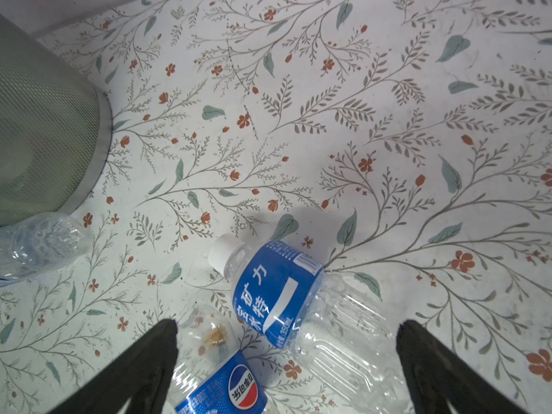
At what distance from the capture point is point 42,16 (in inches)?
17.66

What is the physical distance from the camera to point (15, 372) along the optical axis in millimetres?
306

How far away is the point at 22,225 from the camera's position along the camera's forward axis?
0.260 meters

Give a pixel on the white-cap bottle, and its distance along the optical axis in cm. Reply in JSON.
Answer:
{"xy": [275, 287], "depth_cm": 15.9}

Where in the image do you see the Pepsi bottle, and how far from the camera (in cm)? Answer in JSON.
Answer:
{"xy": [225, 387], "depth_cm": 17.0}

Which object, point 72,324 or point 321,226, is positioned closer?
point 321,226

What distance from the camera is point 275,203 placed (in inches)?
9.36

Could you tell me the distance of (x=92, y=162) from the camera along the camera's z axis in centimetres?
31.3

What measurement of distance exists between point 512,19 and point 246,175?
11.24 inches

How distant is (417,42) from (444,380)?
269 mm

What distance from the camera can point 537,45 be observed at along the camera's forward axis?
0.613 ft

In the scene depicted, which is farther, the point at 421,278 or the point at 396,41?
the point at 396,41

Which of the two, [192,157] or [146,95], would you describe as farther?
[146,95]

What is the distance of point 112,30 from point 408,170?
477mm

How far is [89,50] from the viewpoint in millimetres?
387

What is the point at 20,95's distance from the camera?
0.781 ft

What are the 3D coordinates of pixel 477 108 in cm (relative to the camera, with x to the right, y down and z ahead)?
(17.9, -8.1, 19.3)

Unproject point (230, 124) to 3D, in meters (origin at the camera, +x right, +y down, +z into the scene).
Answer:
(-0.053, -0.090, 0.273)

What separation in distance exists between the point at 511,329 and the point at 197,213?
11.44 inches
